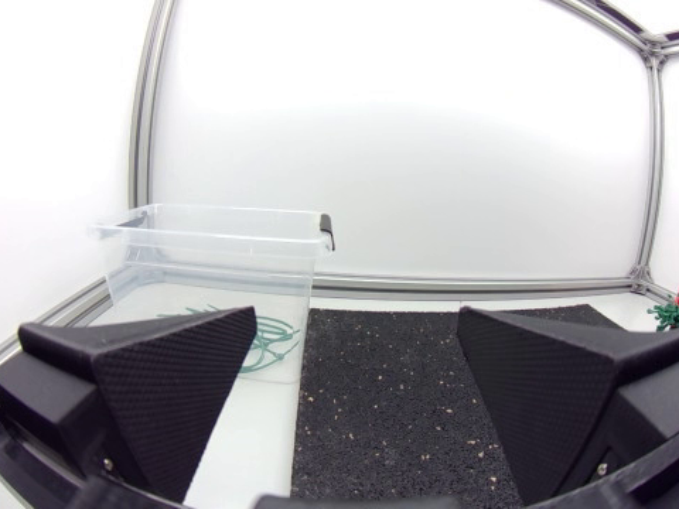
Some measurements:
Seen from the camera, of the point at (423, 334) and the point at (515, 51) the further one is the point at (515, 51).
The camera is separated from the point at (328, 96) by 55.8 cm.
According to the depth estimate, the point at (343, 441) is 25.4 cm from the camera.
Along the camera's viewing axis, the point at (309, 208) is 61.3 cm out.
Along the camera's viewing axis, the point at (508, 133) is 58.3 cm out.
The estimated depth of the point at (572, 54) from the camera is 52.3 cm.
